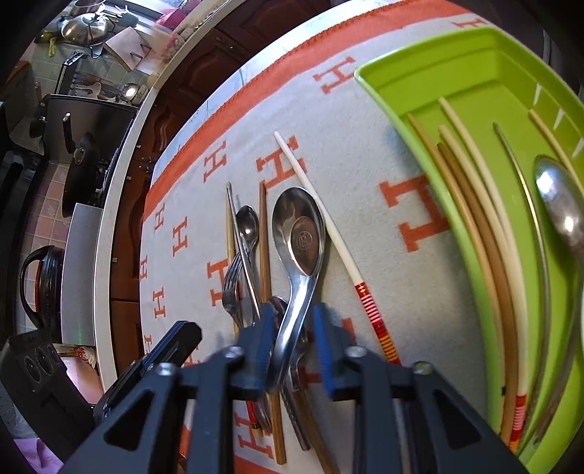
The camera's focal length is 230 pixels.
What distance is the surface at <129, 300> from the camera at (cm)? about 40.4 cm
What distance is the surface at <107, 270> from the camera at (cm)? about 36.5 cm
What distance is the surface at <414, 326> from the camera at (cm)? about 9.9 cm
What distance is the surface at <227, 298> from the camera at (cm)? about 16.2 cm
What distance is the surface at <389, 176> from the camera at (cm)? about 11.9 cm
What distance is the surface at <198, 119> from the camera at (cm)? about 33.7 cm
